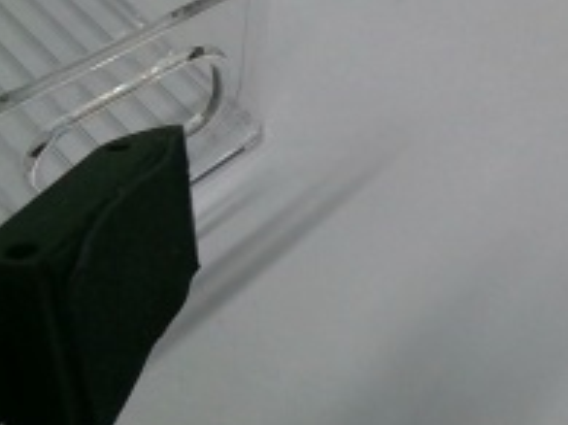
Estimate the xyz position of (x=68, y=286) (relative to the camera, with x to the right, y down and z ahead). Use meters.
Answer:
(-0.022, 0.007, 0.071)

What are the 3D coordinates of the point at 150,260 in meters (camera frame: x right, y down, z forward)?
(-0.017, 0.006, 0.088)

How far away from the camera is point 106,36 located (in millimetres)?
242

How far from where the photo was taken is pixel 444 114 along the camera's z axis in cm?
22.9

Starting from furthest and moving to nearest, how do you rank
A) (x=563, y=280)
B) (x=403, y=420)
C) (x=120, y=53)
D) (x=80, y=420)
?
(x=563, y=280) → (x=403, y=420) → (x=120, y=53) → (x=80, y=420)

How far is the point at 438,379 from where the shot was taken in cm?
17.9

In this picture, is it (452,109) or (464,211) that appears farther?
(452,109)

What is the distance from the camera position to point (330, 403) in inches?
6.91

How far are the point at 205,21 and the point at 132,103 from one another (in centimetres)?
7.9

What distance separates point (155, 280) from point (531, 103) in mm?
190

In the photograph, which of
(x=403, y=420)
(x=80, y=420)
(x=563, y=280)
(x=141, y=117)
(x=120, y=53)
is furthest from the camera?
(x=141, y=117)

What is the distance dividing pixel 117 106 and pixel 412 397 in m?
0.135

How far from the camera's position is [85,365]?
75 millimetres

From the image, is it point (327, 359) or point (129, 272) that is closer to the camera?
point (129, 272)

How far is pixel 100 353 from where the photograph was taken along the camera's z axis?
78 mm

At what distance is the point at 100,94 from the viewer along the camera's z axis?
0.148 metres

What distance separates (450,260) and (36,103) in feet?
0.409

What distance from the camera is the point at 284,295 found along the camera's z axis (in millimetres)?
192

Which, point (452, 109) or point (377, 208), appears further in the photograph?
point (452, 109)

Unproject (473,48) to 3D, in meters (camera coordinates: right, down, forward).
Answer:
(0.078, -0.068, 0.247)

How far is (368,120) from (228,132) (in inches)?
1.95

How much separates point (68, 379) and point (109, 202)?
20 mm

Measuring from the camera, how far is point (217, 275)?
7.67 inches
